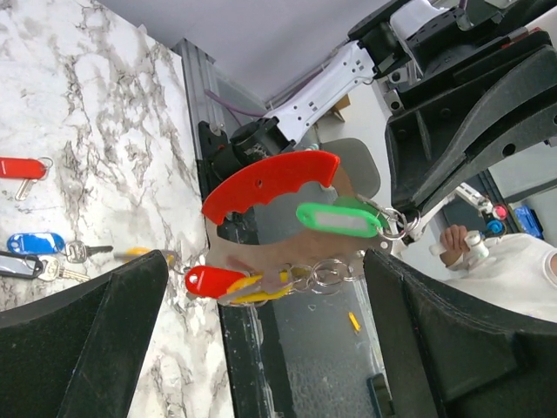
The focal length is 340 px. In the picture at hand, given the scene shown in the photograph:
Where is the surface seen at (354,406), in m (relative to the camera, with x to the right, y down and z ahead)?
(0.149, 0.393, 0.691)

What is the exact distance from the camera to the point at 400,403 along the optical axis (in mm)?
106

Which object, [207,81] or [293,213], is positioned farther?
[293,213]

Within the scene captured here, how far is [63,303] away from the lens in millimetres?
85

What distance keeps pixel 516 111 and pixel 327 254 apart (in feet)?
0.47

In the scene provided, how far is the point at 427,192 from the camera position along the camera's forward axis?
7.45 inches

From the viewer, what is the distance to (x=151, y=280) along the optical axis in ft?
0.42

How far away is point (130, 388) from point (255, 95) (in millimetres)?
862

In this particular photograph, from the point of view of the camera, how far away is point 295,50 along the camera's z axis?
0.80 metres

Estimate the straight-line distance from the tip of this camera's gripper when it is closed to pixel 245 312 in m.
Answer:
0.42

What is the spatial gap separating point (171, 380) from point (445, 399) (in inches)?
15.32

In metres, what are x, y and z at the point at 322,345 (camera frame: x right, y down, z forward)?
(0.082, 0.265, 0.685)

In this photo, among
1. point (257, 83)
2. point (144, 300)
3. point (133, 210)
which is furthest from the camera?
point (257, 83)

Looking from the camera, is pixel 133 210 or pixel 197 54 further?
pixel 197 54

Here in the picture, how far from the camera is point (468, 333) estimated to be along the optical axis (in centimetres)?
6.8

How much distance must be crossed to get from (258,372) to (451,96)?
1.502 ft

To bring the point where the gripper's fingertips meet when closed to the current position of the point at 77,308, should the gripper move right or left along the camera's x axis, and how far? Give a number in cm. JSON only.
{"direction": "left", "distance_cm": 4.3}

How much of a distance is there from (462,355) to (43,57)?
543 mm

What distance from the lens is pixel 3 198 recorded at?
32.9 cm

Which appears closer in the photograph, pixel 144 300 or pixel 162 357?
pixel 144 300

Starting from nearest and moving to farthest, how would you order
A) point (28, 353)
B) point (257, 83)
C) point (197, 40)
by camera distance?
point (28, 353)
point (197, 40)
point (257, 83)

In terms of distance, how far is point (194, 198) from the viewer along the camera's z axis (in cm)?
55.4

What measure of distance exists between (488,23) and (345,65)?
0.27 meters

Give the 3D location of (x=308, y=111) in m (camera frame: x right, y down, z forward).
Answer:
(0.043, -0.164, 0.549)

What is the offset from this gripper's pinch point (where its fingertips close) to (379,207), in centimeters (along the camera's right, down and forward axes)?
(6.2, -2.2, 4.0)

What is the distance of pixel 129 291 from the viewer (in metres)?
0.11

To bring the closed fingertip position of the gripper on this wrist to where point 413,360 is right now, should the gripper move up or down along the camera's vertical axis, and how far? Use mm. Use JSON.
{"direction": "down", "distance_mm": 23}
